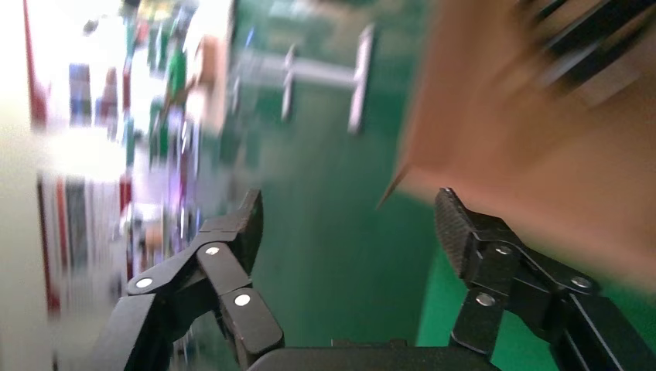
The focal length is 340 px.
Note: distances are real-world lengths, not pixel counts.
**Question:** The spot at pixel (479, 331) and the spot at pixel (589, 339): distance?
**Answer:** ~31 mm

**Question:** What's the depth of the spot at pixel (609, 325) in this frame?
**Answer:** ~84 mm

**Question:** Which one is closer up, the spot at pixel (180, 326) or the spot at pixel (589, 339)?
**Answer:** the spot at pixel (589, 339)

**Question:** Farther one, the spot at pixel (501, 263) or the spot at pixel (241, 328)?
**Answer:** the spot at pixel (501, 263)

